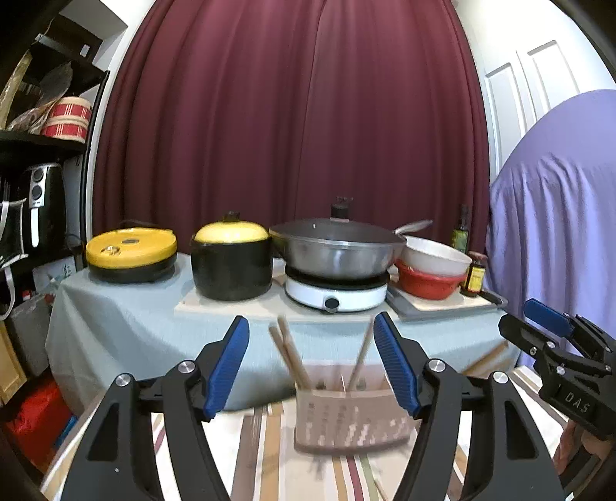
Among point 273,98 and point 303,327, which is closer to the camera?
point 303,327

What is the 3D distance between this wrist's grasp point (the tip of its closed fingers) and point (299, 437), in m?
0.26

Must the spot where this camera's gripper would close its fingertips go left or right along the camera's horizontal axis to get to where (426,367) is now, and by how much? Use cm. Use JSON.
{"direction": "right", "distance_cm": 4.2}

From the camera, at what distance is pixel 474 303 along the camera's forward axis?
550 millimetres

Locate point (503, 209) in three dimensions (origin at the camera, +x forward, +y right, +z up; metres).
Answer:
(0.691, 0.762, 0.197)

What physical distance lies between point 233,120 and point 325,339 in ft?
2.79

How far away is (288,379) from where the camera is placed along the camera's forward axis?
1.328 ft

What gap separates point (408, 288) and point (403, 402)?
58.1cm

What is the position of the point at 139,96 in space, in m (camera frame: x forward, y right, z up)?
(0.649, -0.767, 0.725)

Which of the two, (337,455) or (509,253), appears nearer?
(337,455)

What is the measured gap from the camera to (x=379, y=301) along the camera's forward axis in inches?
20.43

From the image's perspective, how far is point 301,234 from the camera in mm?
471

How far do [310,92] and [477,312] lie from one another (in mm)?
944

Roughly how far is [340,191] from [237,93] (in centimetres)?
59.3

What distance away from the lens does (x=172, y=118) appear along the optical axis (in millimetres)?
733

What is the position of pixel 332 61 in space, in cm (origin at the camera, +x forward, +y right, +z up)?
(70.2, 8.7, 80.2)

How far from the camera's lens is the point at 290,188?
880 millimetres

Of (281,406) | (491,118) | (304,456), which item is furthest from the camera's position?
(491,118)

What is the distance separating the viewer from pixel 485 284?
2.554 ft

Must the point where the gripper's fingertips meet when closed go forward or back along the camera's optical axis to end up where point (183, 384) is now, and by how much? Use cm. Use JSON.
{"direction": "back", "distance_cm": 6.7}

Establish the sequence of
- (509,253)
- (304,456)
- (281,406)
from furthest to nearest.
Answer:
(509,253) > (281,406) > (304,456)

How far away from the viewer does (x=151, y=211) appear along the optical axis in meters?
0.83

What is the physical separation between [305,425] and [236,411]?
182 millimetres

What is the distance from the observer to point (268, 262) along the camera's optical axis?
0.59 m

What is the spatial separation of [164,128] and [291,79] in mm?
570

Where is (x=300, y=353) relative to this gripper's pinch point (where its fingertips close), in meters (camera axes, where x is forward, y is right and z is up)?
(0.291, -0.020, -0.144)
